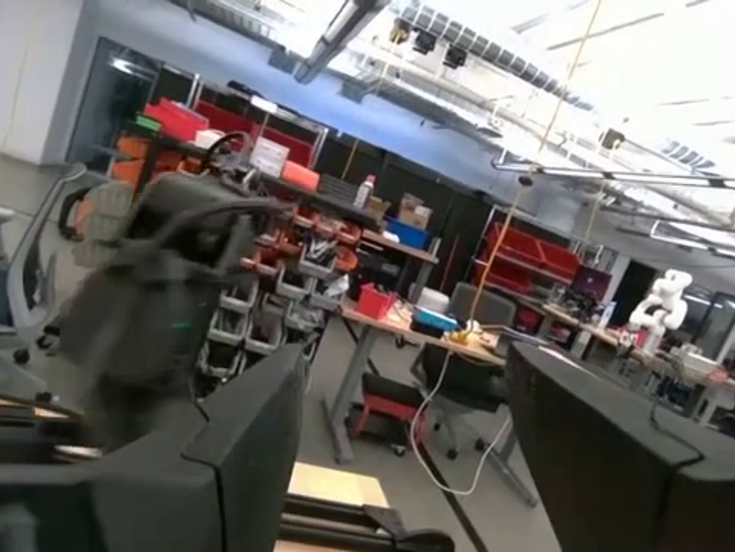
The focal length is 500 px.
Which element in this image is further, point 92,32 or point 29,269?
point 92,32

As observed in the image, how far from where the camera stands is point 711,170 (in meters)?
4.702

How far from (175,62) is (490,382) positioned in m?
4.409

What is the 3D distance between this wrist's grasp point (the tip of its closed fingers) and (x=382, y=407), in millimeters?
2745

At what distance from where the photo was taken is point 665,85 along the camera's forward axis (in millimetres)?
4131

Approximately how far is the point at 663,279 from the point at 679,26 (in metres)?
1.745

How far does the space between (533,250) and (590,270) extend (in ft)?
1.889

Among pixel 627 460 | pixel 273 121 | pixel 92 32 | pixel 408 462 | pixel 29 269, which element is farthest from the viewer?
pixel 92 32

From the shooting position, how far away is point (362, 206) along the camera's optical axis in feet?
7.760

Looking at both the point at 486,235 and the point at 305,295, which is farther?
the point at 486,235

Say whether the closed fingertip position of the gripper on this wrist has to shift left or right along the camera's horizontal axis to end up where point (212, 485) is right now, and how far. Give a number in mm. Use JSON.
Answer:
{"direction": "left", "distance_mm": 26}

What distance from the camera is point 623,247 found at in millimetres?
5315

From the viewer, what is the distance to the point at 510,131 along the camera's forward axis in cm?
523.1

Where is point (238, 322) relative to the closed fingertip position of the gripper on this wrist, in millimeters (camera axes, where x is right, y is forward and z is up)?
(-591, 2098, -191)

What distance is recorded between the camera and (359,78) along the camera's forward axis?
517.9 cm

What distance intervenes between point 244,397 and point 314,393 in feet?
10.364

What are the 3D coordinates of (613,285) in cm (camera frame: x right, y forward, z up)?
(254.7, 517.5, -10.4)

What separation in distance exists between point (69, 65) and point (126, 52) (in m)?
0.547

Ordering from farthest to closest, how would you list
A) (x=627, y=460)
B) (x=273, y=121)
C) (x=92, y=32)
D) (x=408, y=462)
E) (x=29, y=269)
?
(x=92, y=32) → (x=273, y=121) → (x=408, y=462) → (x=29, y=269) → (x=627, y=460)

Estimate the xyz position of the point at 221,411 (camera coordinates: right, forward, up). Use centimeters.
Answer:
(-2.1, 7.1, -2.0)

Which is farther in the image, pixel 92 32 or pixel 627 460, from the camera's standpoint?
pixel 92 32

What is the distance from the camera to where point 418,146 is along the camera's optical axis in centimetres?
531.9

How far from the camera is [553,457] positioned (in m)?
0.085

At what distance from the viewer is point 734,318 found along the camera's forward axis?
4.970 m

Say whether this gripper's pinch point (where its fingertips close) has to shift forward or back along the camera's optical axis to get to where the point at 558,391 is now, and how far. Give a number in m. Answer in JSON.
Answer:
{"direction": "back", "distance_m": 0.027}

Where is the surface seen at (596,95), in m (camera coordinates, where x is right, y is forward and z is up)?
(2.089, 4.555, 1.645)

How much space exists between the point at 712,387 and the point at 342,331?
2.898 m
